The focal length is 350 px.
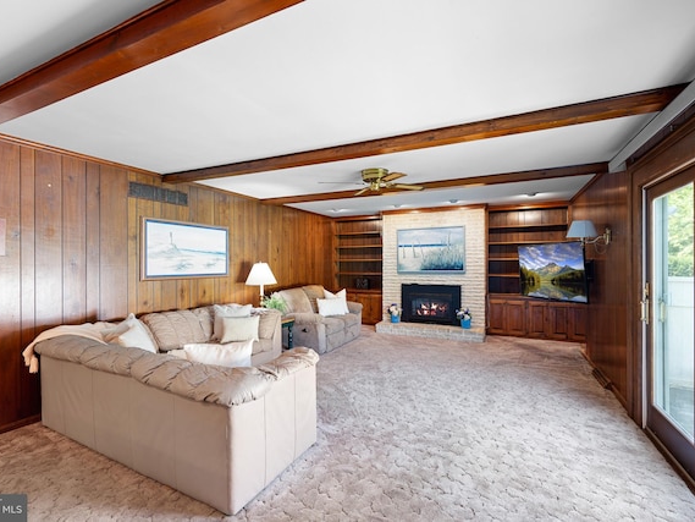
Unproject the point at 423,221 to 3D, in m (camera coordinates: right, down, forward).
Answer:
(1.48, -0.77, 7.03)

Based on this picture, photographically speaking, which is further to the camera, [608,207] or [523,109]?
[608,207]

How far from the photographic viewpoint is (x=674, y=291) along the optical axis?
265 centimetres

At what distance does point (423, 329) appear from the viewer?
6.53 metres

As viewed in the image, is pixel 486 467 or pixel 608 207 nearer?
pixel 486 467

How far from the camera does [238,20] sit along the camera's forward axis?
4.29 ft

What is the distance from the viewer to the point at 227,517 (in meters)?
1.86

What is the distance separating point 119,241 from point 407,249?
5.06 metres

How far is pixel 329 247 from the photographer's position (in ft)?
26.8

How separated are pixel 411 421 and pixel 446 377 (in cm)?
133

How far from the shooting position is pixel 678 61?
6.28ft

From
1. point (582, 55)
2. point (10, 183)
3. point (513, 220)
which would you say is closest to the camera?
point (582, 55)

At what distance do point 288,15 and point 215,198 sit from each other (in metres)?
3.83

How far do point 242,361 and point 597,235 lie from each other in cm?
421

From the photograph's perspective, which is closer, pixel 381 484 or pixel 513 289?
pixel 381 484

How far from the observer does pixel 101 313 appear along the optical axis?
11.4 ft

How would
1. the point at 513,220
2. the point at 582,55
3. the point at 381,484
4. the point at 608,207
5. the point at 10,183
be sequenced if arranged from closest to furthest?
the point at 582,55
the point at 381,484
the point at 10,183
the point at 608,207
the point at 513,220

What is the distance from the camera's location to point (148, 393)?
6.93ft

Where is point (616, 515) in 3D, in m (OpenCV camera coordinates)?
(1.46, 1.38, 1.98)

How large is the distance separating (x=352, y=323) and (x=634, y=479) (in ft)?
14.1

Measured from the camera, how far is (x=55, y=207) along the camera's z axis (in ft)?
10.2

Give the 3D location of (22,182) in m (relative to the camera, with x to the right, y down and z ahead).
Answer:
(-2.79, -0.67, 2.90)

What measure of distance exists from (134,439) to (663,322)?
3.90 m
